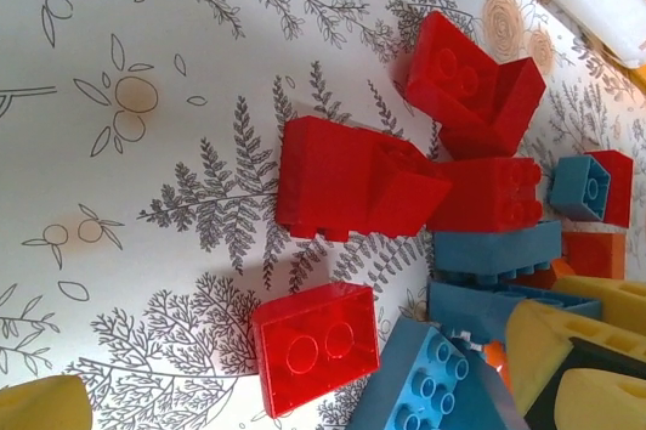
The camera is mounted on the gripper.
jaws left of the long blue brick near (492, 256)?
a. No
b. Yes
b
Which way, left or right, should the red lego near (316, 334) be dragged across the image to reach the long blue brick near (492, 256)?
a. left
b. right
b
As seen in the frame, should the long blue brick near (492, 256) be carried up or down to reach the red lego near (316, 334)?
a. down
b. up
a
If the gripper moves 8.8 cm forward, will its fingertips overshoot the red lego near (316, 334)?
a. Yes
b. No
a
